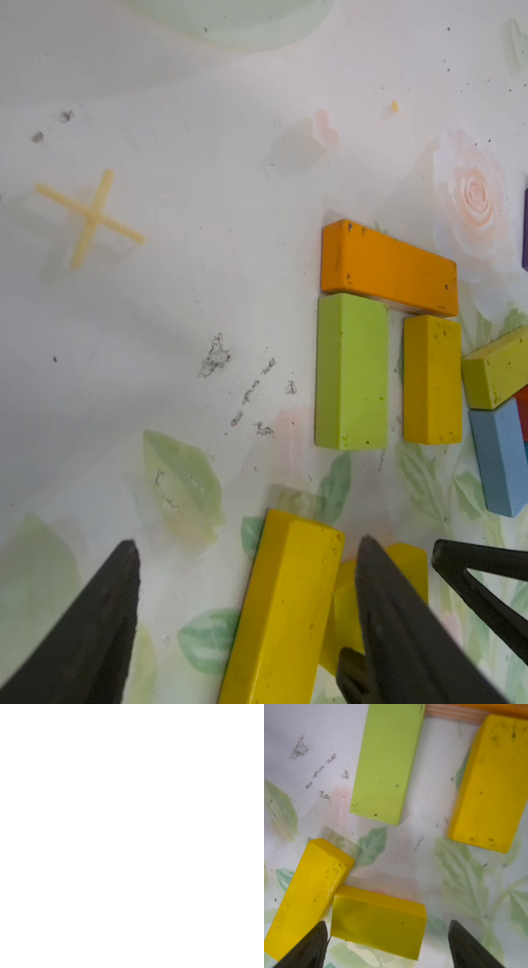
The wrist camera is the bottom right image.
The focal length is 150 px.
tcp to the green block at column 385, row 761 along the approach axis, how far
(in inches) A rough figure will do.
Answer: about 1 in
